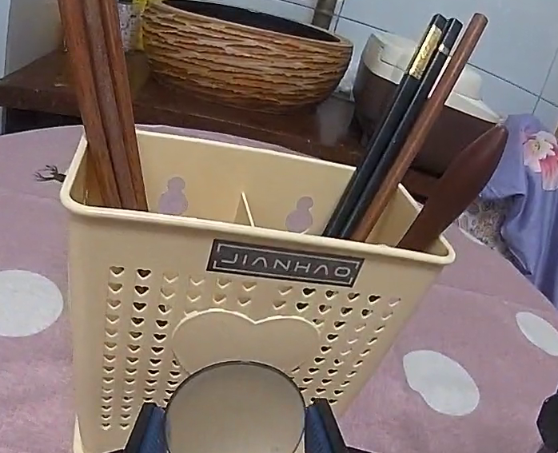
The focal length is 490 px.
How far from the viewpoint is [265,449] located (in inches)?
4.68

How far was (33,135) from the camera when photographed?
528mm

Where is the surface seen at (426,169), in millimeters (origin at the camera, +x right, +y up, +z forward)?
(243, 97, 784)

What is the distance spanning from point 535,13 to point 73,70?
1.292 metres

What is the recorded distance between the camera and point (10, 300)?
298 mm

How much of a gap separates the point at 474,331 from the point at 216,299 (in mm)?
340

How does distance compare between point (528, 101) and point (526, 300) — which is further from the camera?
point (528, 101)

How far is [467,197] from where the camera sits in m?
0.177

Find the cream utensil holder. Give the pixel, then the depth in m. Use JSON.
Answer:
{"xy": [258, 312], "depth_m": 0.173}

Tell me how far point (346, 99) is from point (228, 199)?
3.022ft

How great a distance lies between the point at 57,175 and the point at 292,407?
0.416 m

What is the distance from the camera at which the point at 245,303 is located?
16.9 centimetres

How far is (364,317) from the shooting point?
0.604 feet

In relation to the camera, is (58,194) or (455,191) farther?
(58,194)

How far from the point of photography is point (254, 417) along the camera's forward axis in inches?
4.89

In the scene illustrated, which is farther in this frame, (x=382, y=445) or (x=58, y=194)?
(x=58, y=194)

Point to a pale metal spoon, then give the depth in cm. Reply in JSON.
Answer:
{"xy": [230, 433], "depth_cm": 12.1}

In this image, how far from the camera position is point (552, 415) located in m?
0.122

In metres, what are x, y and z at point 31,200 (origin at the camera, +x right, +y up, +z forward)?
(-0.224, 0.028, 0.408)
